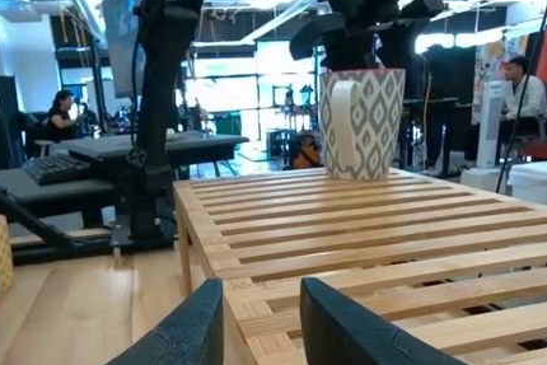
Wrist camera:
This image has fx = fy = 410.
<question>How far left or right of the fingertips is the patterned mug near (360, 107)? Use inches. Return JSON. Count right as positive.</question>
<answer>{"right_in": 4.8}</answer>
